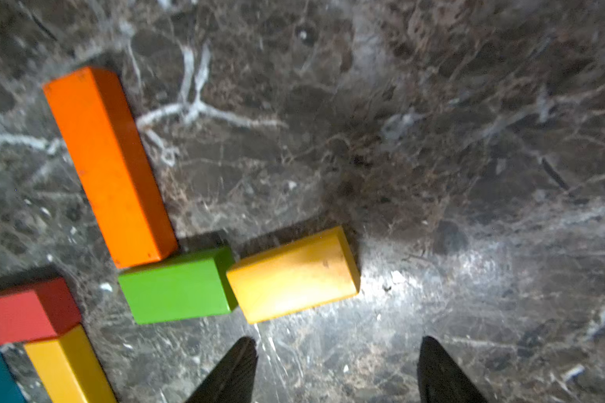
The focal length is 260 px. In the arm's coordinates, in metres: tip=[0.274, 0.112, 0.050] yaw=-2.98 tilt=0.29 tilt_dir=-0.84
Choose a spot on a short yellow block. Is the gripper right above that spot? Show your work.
Short yellow block: at (303, 275)
Going straight down, the gripper lands at: (345, 299)
Gap right in the picture ≈ -0.020 m
Gap up in the picture ≈ 0.009 m
Picture right, in the arm's axes = (cos(yaw), sin(yaw)) = (cos(-2.98), sin(-2.98)) = (-0.987, -0.161)
Picture up, in the arm's axes = (-sin(yaw), cos(yaw)) = (0.161, -0.987)
Move = gap right · picture right + gap up · picture up = -0.020 · (-0.987, -0.161) + 0.009 · (0.161, -0.987) = (0.021, -0.006) m
New position = tip + move = (0.274, 0.112) + (0.021, -0.006) = (0.295, 0.106) m
Length of the move = √(0.021² + (-0.006)²) = 0.022 m
Lined up (within 0.02 m)? 0.022 ≥ 0.02, so no
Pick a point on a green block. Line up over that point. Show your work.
Green block: at (178, 288)
Going straight down, the gripper lands at: (345, 299)
Gap right in the picture ≈ -0.087 m
Gap up in the picture ≈ -0.003 m
Picture right, in the arm's axes = (cos(yaw), sin(yaw)) = (cos(-2.98), sin(-2.98)) = (-0.987, -0.161)
Picture up, in the arm's axes = (-sin(yaw), cos(yaw)) = (0.161, -0.987)
Move = gap right · picture right + gap up · picture up = -0.087 · (-0.987, -0.161) + (-0.003) · (0.161, -0.987) = (0.085, 0.017) m
New position = tip + move = (0.274, 0.112) + (0.085, 0.017) = (0.359, 0.129) m
Length of the move = √(0.085² + 0.017²) = 0.087 m
Lined up to begin with (within 0.02 m)? 0.087 ≥ 0.02, so no
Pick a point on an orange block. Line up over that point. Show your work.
Orange block: at (87, 101)
Going straight down, the gripper lands at: (345, 299)
Gap right in the picture ≈ -0.120 m
Gap up in the picture ≈ 0.082 m
Picture right, in the arm's axes = (cos(yaw), sin(yaw)) = (cos(-2.98), sin(-2.98)) = (-0.987, -0.161)
Picture up, in the arm's axes = (-sin(yaw), cos(yaw)) = (0.161, -0.987)
Move = gap right · picture right + gap up · picture up = -0.120 · (-0.987, -0.161) + 0.082 · (0.161, -0.987) = (0.132, -0.062) m
New position = tip + move = (0.274, 0.112) + (0.132, -0.062) = (0.406, 0.050) m
Length of the move = √(0.132² + (-0.062)²) = 0.146 m
Lined up to begin with (within 0.02 m)? 0.146 ≥ 0.02, so no
